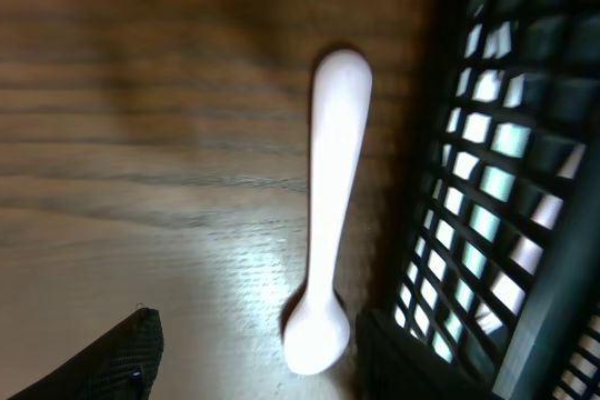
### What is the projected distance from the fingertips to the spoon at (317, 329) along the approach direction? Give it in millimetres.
59

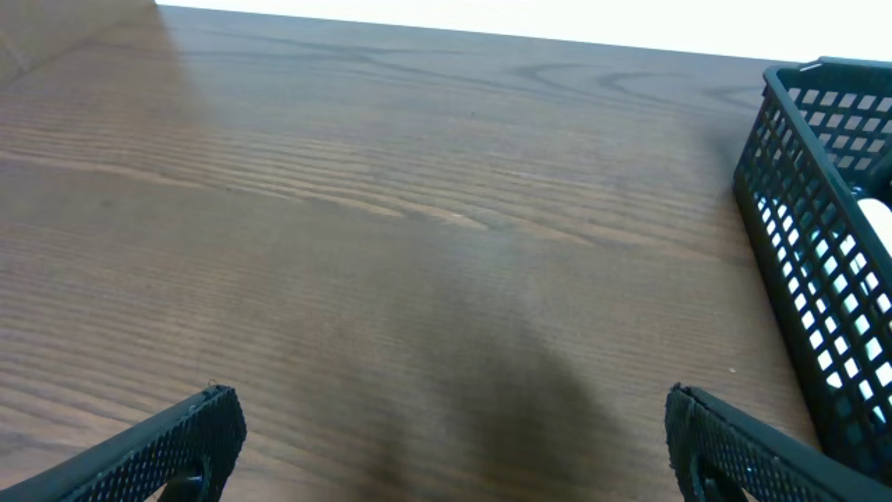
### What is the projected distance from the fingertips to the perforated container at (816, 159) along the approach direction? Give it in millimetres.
164

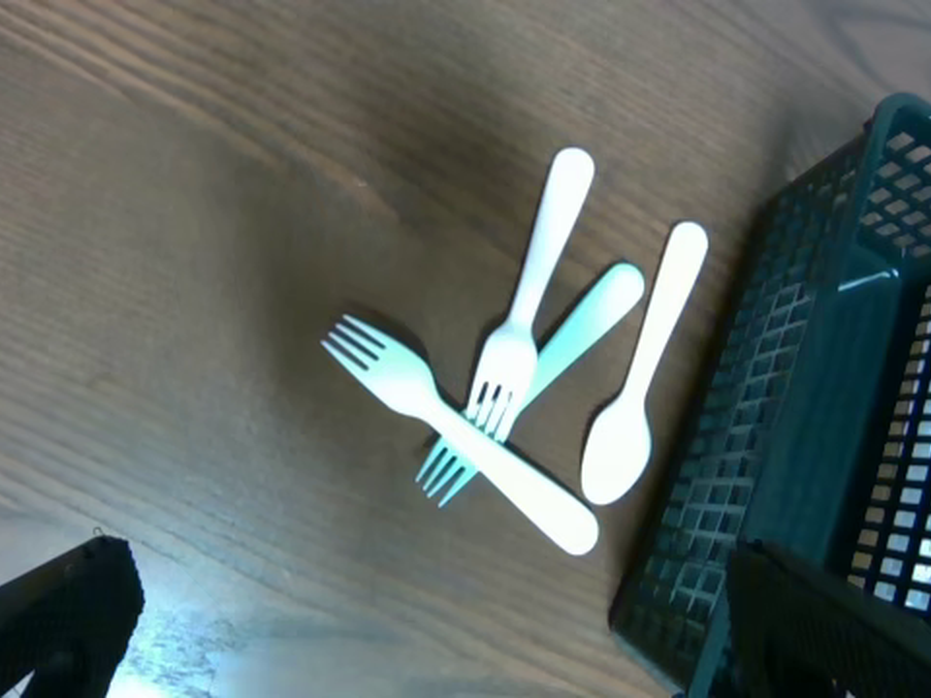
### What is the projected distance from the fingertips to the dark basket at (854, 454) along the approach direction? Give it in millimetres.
210

